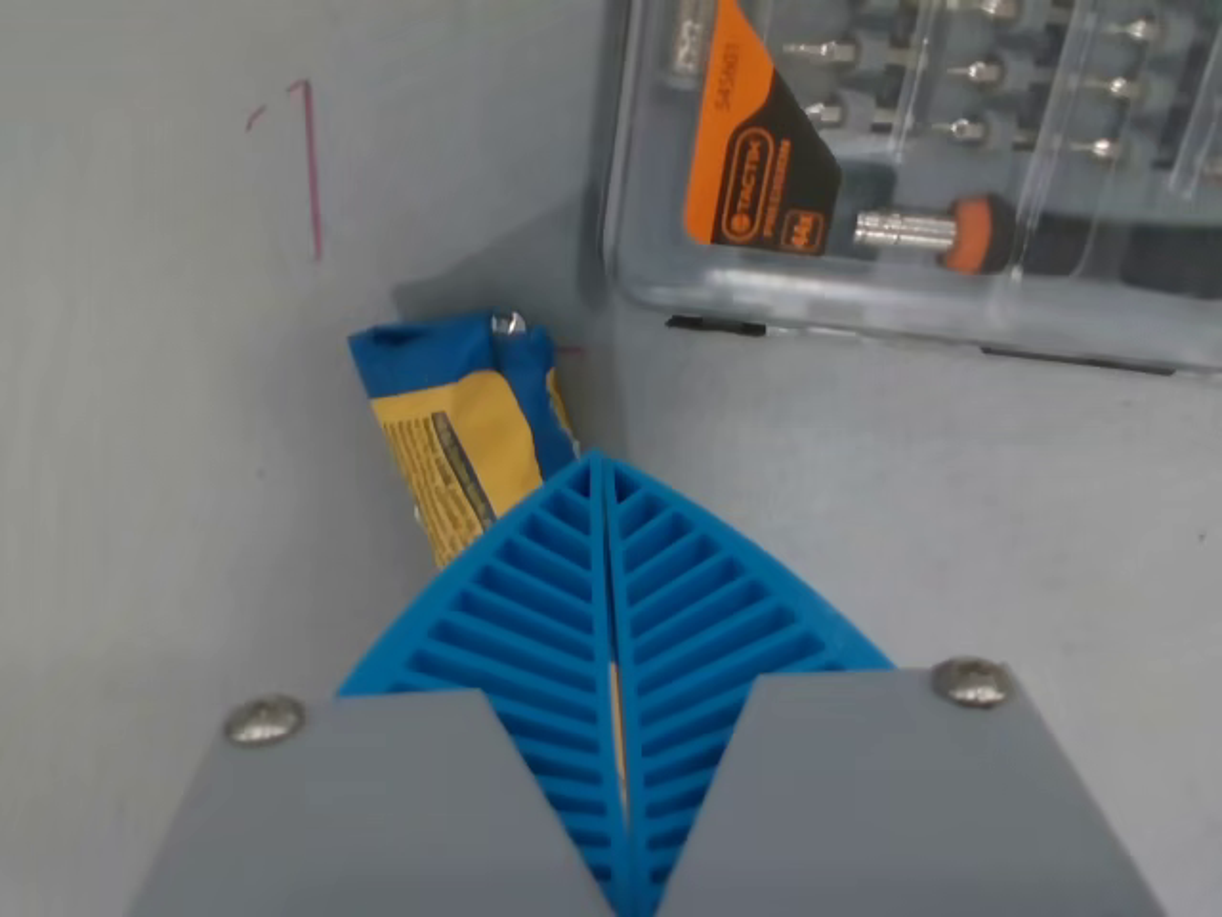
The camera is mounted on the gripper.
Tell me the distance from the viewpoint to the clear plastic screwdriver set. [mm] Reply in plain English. It's 198 millimeters away.
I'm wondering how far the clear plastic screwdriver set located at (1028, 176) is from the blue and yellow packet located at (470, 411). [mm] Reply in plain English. Roughly 111 millimeters in a straight line.
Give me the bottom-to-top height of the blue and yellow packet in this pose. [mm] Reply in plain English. It stands 33 millimeters high.
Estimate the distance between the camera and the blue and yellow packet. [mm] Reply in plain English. The blue and yellow packet sits about 204 millimeters away.
